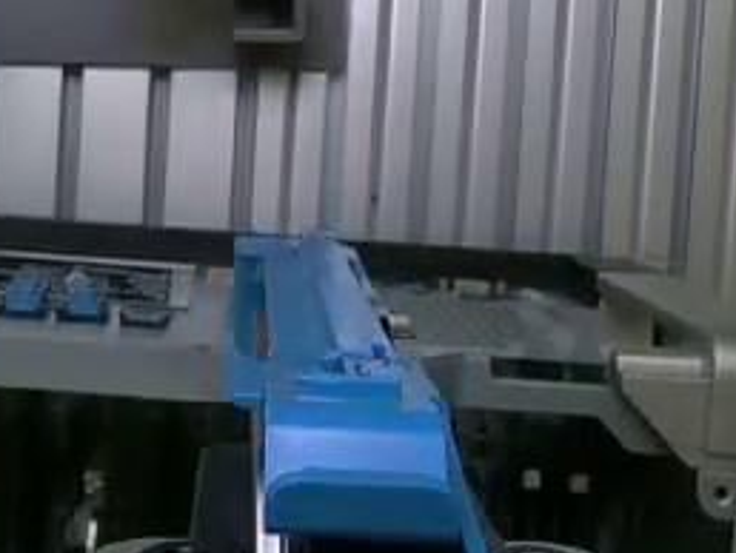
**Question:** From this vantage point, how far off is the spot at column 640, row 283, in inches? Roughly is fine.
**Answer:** 18 inches

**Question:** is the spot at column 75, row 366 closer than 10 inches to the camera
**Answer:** No

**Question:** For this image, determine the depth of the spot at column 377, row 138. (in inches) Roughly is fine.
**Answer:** 20 inches

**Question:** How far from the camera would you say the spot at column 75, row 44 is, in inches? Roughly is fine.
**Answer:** 19 inches

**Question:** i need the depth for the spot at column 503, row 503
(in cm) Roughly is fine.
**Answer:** 51 centimeters

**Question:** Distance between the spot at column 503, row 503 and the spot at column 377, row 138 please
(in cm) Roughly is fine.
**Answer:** 17 centimeters

